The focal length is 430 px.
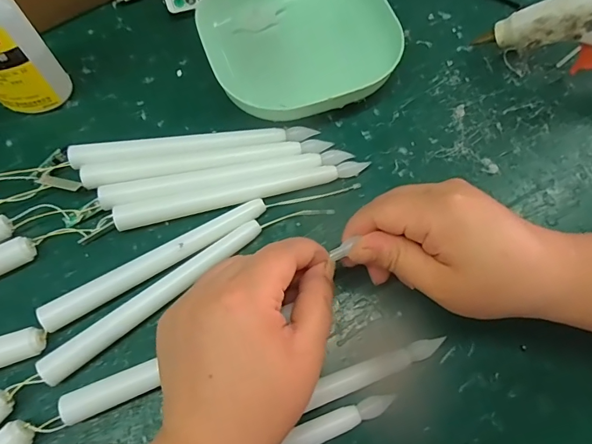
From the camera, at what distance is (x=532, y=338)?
0.861 ft

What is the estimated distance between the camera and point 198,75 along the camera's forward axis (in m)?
0.345

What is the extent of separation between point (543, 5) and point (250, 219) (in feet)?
0.826

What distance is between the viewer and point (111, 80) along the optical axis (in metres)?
0.347

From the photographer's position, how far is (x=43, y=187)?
0.299 m

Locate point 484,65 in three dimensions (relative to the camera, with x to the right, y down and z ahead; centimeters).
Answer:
(15.2, -12.6, 34.4)

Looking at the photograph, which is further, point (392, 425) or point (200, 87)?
point (200, 87)

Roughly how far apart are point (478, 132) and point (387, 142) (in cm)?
6.9

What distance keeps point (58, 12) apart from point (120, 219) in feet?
0.708

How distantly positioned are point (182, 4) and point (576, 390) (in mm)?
403

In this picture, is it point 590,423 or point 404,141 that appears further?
point 404,141

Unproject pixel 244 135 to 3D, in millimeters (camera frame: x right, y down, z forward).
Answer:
(-38, -64, 315)

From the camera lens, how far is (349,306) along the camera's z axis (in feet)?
0.889

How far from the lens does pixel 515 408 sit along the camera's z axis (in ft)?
0.818

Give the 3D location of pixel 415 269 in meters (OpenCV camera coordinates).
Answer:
(0.064, 0.026, 0.229)

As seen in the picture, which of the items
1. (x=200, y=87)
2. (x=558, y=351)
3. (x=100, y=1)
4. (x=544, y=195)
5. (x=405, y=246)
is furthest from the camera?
(x=100, y=1)

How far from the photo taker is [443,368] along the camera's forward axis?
25.6cm

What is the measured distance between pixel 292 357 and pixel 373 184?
0.493ft

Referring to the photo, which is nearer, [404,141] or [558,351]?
[558,351]

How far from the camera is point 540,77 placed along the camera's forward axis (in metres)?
0.339

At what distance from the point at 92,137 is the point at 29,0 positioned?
139 mm

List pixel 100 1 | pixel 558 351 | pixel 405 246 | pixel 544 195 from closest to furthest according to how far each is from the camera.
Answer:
pixel 405 246, pixel 558 351, pixel 544 195, pixel 100 1

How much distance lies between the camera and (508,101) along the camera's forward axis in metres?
0.331
